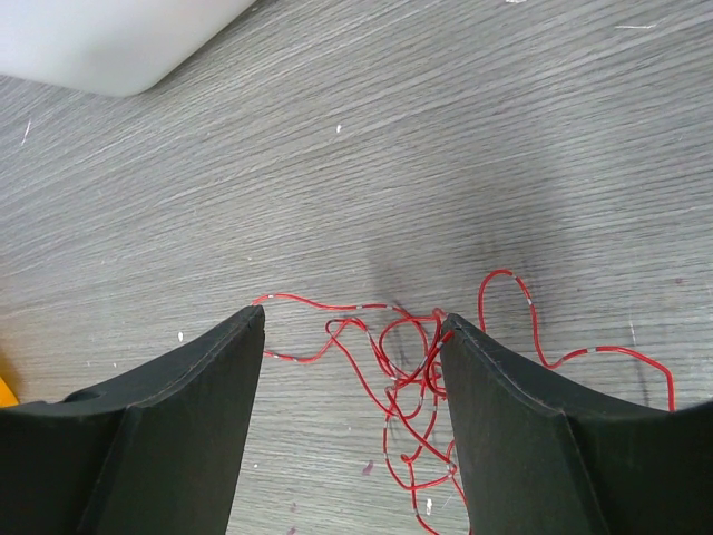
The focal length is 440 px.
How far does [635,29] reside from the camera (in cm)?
16.0

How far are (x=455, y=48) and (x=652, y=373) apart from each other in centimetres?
15.6

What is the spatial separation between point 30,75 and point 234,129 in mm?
106

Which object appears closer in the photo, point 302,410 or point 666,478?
point 666,478

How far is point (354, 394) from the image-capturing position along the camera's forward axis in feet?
0.748

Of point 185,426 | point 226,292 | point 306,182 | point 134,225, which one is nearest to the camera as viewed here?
point 185,426

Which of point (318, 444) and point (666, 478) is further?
point (318, 444)

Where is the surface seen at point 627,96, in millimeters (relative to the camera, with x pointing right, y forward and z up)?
(102, 163, 64)

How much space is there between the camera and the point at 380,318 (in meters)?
0.218

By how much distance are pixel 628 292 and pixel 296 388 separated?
170mm

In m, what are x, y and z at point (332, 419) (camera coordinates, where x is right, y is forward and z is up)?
(-0.014, 0.236, -0.083)

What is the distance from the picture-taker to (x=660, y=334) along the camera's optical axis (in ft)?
0.534

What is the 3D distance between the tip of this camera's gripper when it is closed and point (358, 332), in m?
0.077

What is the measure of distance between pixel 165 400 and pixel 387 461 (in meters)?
0.173

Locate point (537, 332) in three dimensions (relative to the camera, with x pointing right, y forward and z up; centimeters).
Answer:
(7.6, 18.3, -2.8)

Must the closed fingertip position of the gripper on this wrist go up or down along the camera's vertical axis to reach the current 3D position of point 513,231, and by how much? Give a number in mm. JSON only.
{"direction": "up", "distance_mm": 33}

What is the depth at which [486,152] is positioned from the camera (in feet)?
0.618

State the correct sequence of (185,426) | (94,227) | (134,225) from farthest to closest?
(94,227), (134,225), (185,426)

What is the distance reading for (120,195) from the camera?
31.0cm

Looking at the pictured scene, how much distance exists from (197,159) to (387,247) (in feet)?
0.459

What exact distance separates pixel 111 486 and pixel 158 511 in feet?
0.059

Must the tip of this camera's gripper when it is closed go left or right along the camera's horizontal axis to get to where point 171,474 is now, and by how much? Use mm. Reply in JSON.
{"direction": "left", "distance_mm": 31}

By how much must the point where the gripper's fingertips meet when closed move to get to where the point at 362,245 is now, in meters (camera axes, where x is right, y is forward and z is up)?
(0.005, 0.071, 0.029)

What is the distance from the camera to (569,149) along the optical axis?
17.3cm

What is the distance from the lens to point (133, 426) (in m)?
0.064

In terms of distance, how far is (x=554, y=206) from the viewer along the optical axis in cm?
17.7
